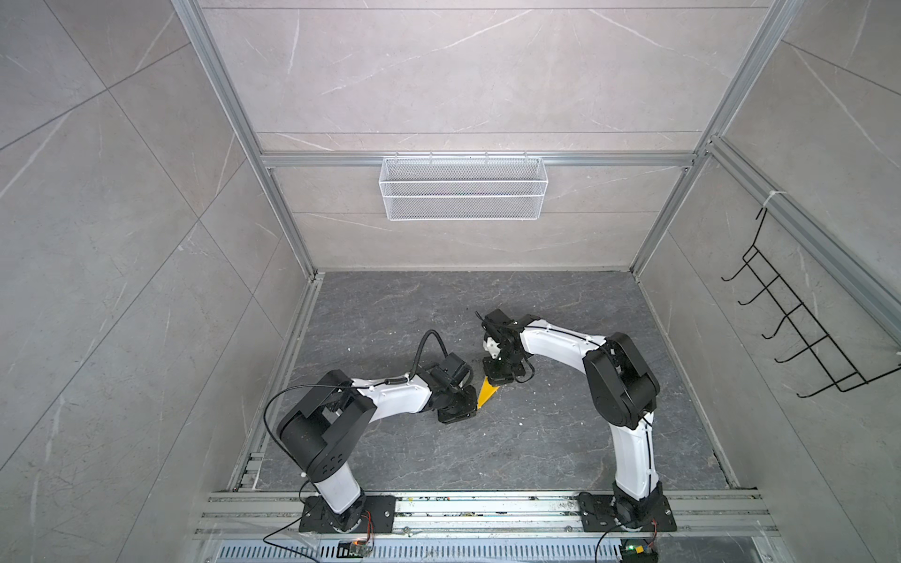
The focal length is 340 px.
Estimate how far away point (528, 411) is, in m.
0.903
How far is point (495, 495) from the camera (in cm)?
77.6
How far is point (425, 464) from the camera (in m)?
0.821
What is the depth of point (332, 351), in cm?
101.9
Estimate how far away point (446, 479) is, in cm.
79.8
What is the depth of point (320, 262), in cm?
125.0
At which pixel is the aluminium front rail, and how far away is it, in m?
(273, 514), 0.761 m
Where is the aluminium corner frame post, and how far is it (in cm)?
(315, 278), 124.9 cm
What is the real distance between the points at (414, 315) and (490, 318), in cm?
36.2
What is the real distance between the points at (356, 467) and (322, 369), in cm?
30.1
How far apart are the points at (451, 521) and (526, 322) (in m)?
0.463
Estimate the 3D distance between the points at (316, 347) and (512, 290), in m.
0.656
